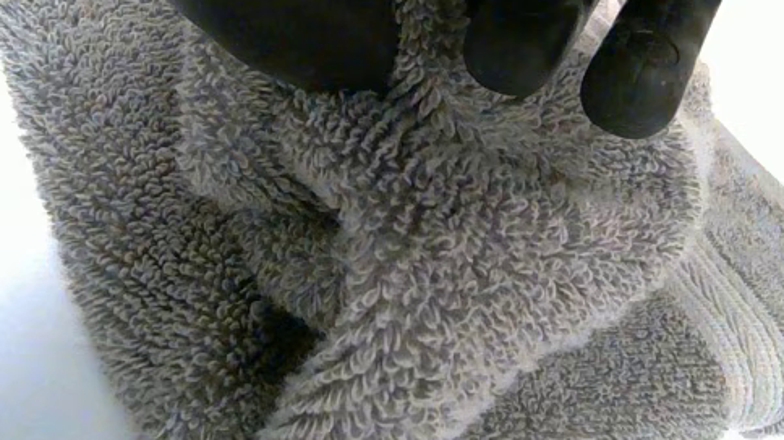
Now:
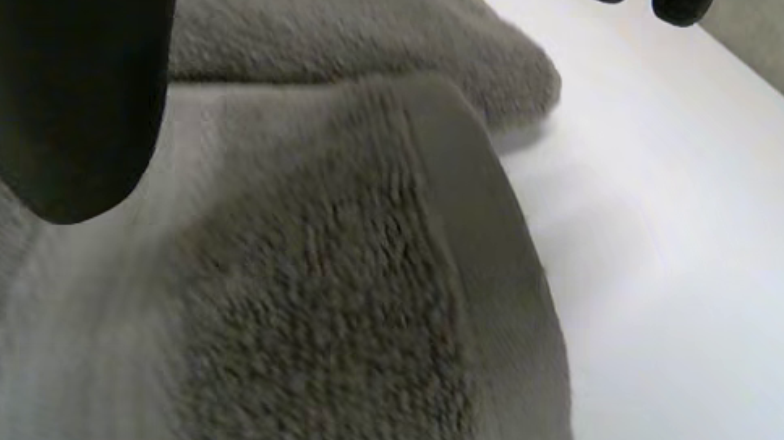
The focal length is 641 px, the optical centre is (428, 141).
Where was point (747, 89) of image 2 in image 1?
out of view
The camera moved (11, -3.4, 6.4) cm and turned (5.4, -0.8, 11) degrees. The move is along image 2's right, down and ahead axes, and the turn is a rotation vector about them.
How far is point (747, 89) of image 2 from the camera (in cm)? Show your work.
In image 1: out of view, so can't triangulate
Estimated depth ~ 51.3 cm
